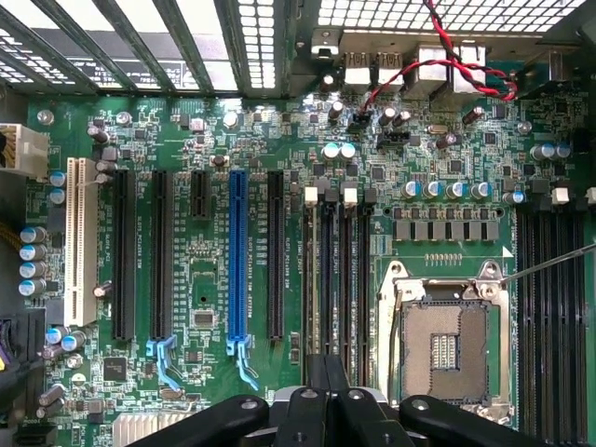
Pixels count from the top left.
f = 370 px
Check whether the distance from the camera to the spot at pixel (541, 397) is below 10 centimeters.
No.
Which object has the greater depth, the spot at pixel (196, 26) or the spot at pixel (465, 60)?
the spot at pixel (465, 60)
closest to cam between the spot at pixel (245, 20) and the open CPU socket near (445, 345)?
It's the spot at pixel (245, 20).
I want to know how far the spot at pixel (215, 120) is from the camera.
Looks like 20.7 centimeters.
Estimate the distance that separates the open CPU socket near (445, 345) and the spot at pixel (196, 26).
20.3 centimeters
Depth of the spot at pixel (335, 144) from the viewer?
Close to 20.2 centimeters.
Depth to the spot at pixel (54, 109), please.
20.1 centimeters or so.
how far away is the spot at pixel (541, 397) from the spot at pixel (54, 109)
roughly 32.1 centimeters
